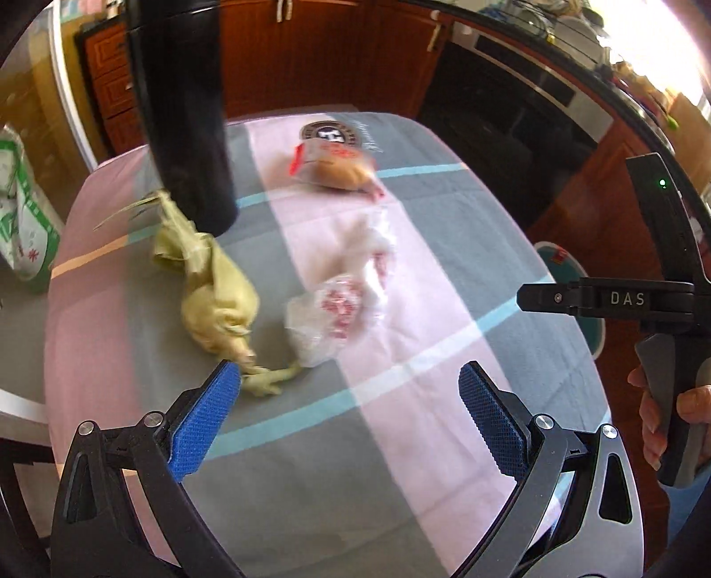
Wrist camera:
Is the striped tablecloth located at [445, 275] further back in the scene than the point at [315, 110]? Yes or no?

No.

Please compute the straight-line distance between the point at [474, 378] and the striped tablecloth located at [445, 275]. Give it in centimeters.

17.0 cm.

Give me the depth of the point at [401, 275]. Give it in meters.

0.243 m.

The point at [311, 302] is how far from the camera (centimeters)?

18.5 cm.

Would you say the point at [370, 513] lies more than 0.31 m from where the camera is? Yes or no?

No.

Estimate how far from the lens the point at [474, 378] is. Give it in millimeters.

95 mm.

